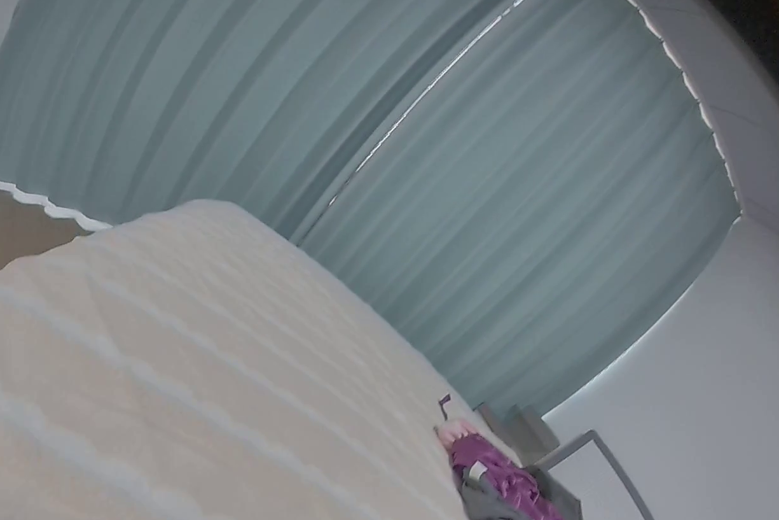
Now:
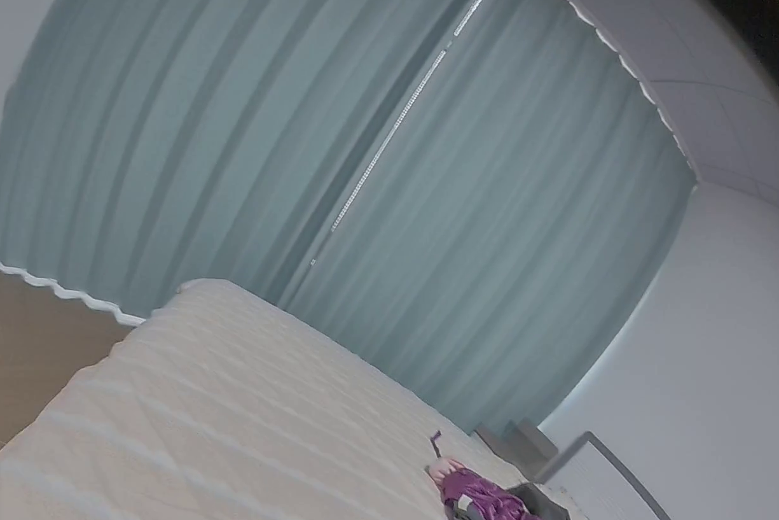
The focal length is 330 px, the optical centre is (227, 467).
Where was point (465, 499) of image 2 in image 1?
[478, 468]
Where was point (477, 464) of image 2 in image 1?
[489, 436]
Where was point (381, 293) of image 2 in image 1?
[400, 245]
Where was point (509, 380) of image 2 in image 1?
[520, 362]
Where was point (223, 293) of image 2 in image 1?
[227, 214]
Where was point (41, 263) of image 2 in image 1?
[33, 179]
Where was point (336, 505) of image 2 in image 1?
[333, 443]
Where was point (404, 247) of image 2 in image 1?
[432, 201]
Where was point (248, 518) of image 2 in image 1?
[211, 436]
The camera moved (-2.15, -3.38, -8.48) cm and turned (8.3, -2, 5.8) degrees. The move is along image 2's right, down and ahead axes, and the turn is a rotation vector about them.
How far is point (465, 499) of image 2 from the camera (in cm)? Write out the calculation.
Same point in image 1: (478, 468)
Lens distortion: too large to triangulate
Estimated depth ≈ 47.6 cm
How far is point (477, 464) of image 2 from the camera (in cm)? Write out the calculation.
Same point in image 1: (489, 436)
Lens distortion: too large to triangulate
Estimated depth ≈ 93.4 cm
